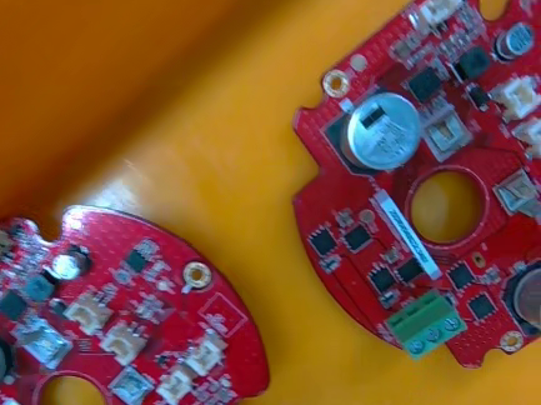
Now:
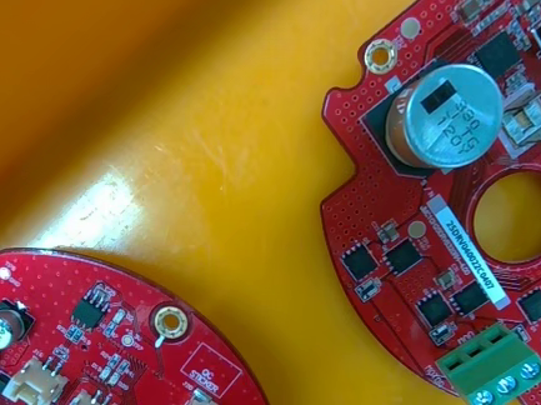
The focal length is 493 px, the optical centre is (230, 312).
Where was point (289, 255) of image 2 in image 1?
[268, 237]
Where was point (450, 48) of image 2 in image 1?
[389, 78]
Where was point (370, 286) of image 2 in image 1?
[332, 261]
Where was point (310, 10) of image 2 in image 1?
[283, 47]
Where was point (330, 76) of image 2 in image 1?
[299, 98]
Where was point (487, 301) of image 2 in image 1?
[423, 273]
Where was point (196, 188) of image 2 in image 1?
[196, 184]
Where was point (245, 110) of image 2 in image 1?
[234, 124]
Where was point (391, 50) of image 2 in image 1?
[344, 79]
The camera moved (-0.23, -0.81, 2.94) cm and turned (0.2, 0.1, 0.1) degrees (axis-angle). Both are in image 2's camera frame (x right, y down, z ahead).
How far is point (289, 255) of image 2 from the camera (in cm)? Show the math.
Match in image 1: (268, 237)
Lens distortion: small
Corrected for the turn = (268, 237) rotated by (-0.2, -0.1, -0.1) degrees = (267, 239)
Shift in x = 267 - 289 = -22 px
Pixels from centre = 267 - 230 = 37 px
Depth = (focal length × move right - pixels from centre × move ahead) / shift = (493 × (-0.23) - 37 × 2.94) / (-22) = (-113.39 - 108.78) / (-22) = -222.17 / (-22) = 10.1 cm
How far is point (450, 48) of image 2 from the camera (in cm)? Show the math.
Match in image 1: (389, 78)
Lens distortion: small
Corrected for the turn = (389, 78) rotated by (-0.2, -0.1, -0.1) degrees = (387, 80)
Shift in x = 387 - 450 = -63 px
Pixels from centre = 387 - 230 = 157 px
Depth = (focal length × move right - pixels from centre × move ahead) / shift = (493 × (-0.23) - 157 × 2.94) / (-63) = (-113.39 - 461.58) / (-63) = -574.97 / (-63) = 9.1 cm
